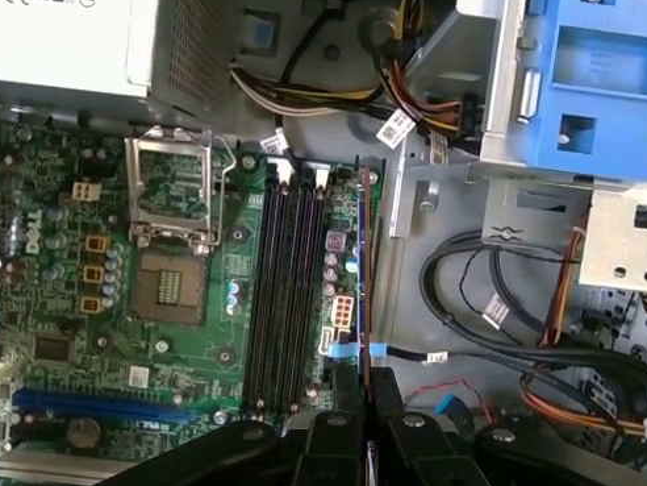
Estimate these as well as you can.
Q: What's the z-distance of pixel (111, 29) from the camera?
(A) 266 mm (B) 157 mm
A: B
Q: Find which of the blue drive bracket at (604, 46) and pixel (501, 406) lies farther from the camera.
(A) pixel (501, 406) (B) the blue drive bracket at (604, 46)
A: A
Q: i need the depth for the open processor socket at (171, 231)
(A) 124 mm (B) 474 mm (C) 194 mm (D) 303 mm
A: D
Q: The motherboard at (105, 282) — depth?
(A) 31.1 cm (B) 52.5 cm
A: A
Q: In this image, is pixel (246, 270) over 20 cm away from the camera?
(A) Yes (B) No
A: A
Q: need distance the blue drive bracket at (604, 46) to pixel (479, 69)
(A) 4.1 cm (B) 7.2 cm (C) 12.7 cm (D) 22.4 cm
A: B
